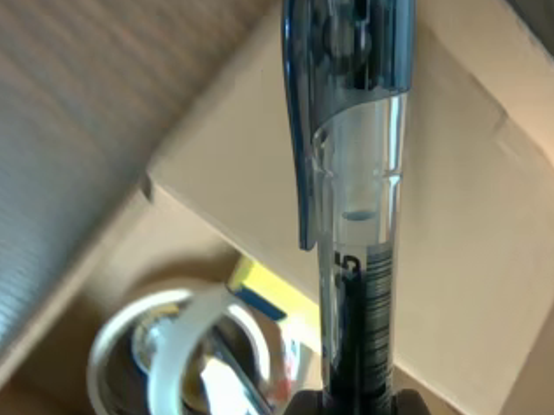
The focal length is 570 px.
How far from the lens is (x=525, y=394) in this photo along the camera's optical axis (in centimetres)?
25.6

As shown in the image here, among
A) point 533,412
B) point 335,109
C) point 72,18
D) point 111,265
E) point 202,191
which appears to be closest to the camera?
point 335,109

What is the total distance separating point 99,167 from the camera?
29.9cm

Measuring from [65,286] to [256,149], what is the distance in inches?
5.70

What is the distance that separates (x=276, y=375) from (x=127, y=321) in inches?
3.35

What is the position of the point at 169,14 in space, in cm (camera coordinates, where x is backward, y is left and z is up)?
(-29.1, 5.2, 9.5)

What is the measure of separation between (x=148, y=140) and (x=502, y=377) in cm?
21.2

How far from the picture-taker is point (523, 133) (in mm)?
271

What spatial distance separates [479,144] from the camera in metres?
0.263

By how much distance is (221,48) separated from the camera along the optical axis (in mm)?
298

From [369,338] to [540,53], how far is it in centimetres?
20.2

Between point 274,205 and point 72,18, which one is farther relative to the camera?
point 72,18

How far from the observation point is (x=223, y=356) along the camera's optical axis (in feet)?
0.986

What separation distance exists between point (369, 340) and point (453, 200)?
0.193 meters

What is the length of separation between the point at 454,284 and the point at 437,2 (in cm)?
12.7

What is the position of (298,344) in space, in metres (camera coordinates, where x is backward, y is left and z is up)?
(-0.319, -0.013, -0.077)

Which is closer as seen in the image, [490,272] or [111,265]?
[490,272]

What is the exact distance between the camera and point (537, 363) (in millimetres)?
262

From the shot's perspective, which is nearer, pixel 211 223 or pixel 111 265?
pixel 211 223

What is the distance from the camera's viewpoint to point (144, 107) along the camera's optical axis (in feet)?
0.975

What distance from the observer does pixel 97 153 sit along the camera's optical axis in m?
0.297

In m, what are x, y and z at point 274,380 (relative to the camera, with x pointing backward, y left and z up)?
(-0.316, 0.001, -0.096)

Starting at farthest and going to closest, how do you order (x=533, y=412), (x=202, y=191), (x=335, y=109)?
(x=533, y=412) > (x=202, y=191) > (x=335, y=109)
